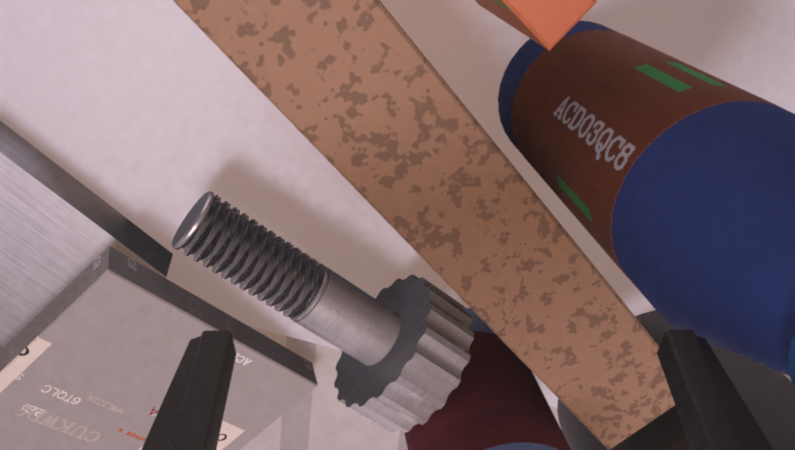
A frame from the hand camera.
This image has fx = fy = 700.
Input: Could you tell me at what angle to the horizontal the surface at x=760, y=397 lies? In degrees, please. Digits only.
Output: 89
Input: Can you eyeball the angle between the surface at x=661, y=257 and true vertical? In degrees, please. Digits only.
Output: 20
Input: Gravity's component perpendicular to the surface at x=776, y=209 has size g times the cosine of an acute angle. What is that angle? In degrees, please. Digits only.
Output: 70
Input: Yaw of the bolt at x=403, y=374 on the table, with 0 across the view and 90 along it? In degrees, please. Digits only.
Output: 41
